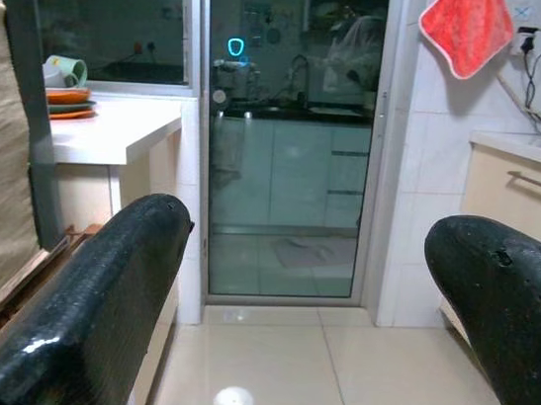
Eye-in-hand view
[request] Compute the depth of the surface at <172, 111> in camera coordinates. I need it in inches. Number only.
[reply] 45.1
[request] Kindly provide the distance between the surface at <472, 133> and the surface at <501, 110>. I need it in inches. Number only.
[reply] 3.8
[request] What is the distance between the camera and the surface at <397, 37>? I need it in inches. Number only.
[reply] 44.1
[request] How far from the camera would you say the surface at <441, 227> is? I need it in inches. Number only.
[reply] 3.8
